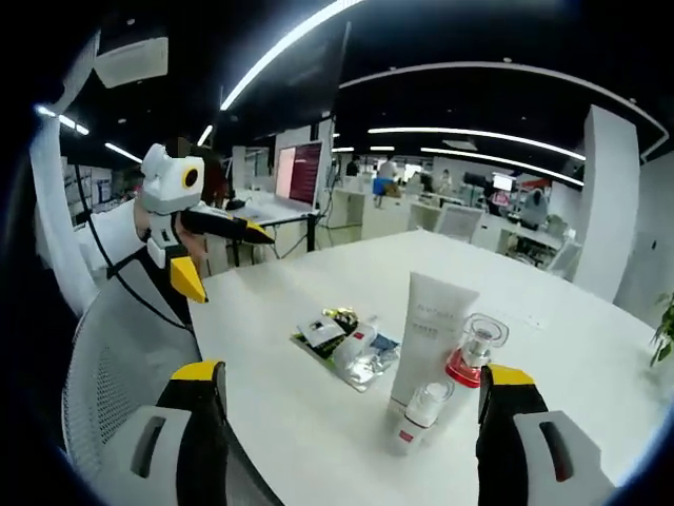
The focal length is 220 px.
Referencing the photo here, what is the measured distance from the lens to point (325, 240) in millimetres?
3319

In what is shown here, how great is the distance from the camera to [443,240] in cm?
105.2

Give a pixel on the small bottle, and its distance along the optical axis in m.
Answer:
(419, 414), 0.148 m

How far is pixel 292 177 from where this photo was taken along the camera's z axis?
0.811 m

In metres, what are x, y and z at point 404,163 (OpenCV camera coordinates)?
(1.380, -2.518, 5.142)

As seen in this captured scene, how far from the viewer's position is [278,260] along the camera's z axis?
67.2 centimetres

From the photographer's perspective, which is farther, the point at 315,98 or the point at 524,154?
the point at 524,154

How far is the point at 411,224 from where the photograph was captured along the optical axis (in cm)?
270.2

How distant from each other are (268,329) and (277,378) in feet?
0.393

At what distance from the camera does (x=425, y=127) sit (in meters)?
4.074

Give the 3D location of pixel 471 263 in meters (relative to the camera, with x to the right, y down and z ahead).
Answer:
(0.472, 0.000, 0.782)

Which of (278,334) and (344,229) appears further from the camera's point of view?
(344,229)

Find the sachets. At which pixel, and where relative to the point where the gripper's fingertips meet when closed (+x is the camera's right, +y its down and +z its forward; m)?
(348, 343), offset (-0.015, 0.063, 0.186)

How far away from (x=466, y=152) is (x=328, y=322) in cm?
588.8

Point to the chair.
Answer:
(116, 358)

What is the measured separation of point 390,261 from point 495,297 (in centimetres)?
35.8

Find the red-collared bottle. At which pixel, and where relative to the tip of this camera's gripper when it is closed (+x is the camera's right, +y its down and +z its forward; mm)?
[472, 353], offset (86, 17, 21)

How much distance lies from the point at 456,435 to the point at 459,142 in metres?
5.862

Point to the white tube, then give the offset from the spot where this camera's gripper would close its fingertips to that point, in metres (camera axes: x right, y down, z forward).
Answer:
[430, 337], offset (0.059, 0.011, 0.053)

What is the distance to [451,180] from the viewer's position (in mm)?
4645

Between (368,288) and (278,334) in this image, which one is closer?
(278,334)

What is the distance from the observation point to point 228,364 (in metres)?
0.283
